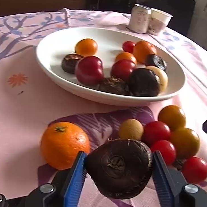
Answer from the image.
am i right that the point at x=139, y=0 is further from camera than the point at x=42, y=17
yes
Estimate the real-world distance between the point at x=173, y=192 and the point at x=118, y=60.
about 8.1 in
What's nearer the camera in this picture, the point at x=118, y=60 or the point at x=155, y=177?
the point at x=155, y=177
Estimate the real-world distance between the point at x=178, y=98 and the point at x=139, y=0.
about 46.3 in
